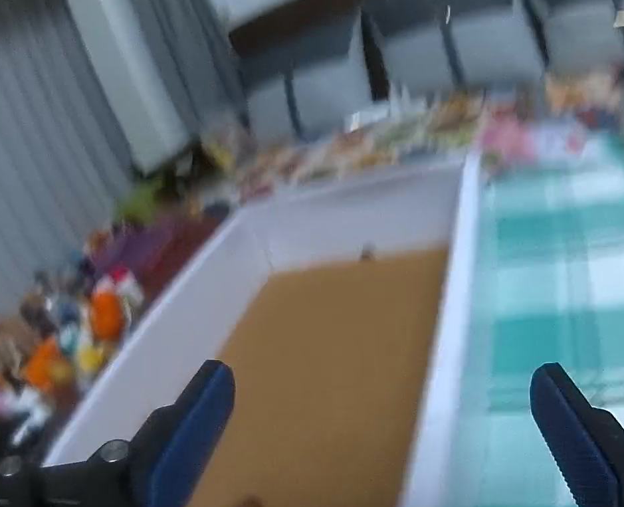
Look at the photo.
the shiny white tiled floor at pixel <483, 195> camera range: Can't see any shiny white tiled floor
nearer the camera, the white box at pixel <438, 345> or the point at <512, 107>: The white box at pixel <438, 345>
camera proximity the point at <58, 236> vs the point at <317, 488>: The point at <317, 488>
